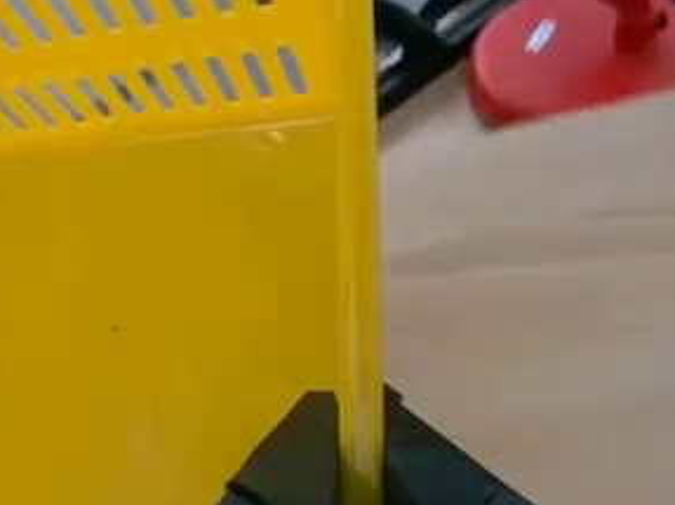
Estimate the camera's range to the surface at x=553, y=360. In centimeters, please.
Roughly 23.3cm
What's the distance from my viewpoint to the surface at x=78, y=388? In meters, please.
Roughly 0.181m
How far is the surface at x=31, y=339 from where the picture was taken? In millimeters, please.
Roughly 188mm
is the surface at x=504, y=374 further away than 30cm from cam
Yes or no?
No
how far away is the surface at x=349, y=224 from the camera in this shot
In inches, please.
Roughly 4.0in
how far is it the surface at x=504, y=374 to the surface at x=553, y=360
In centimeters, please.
Roughly 1.5cm
